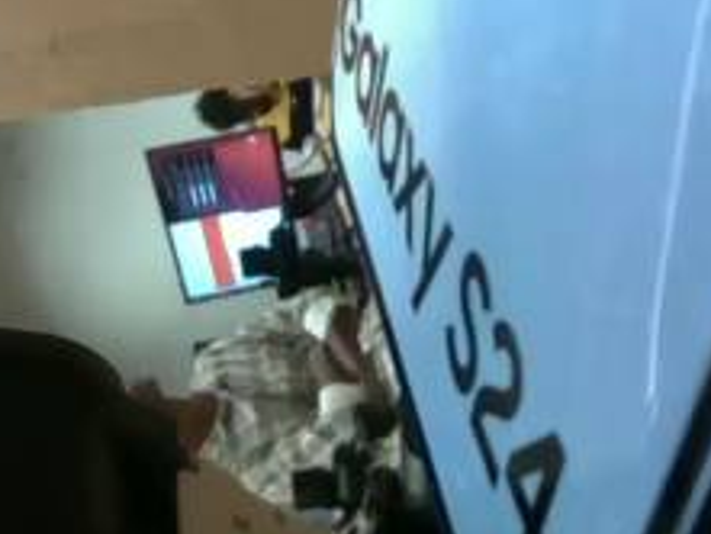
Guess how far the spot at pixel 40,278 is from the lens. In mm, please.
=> 3895
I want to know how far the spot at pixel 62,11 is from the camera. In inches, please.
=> 37.4
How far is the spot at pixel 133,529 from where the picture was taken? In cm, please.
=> 28.7
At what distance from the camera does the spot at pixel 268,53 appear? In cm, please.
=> 97.3
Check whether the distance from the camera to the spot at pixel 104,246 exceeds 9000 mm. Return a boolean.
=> false
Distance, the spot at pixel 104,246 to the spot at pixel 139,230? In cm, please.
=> 14.5
